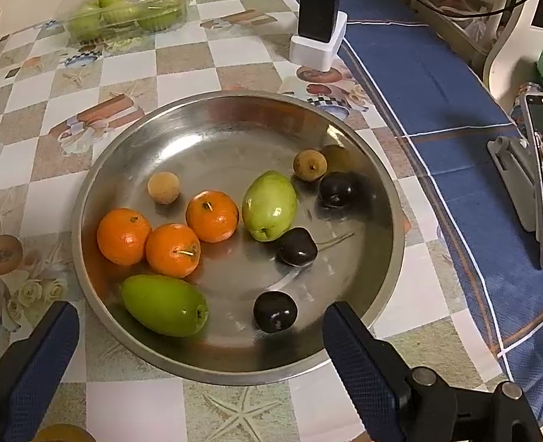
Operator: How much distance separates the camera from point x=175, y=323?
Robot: 0.193 meters.
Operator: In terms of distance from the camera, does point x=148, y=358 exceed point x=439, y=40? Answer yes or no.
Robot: No.
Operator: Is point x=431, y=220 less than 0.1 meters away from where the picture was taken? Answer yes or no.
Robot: No.
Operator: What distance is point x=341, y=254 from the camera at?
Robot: 0.253 meters.
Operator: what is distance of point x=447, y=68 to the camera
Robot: 0.399 meters.
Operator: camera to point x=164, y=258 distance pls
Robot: 0.212 meters.
